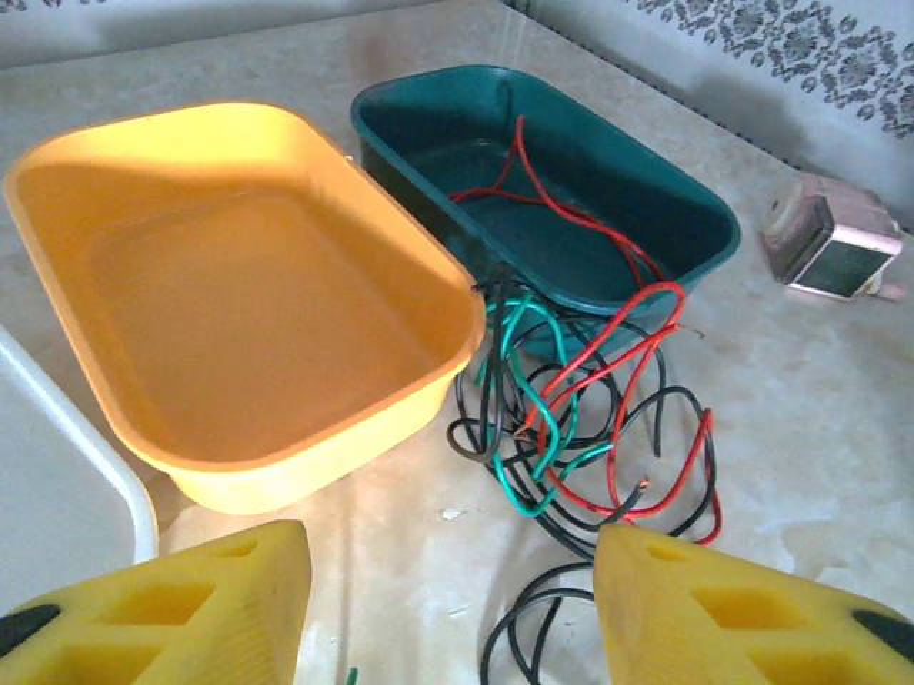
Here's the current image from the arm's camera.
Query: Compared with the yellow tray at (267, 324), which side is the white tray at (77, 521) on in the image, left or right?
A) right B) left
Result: B
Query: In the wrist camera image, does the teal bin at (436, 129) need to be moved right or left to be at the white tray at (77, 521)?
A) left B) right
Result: A
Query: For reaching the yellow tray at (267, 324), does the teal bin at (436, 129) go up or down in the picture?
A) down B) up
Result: A
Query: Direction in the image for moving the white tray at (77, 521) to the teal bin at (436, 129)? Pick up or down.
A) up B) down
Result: A
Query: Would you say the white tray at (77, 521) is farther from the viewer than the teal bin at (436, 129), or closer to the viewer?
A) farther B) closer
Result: B
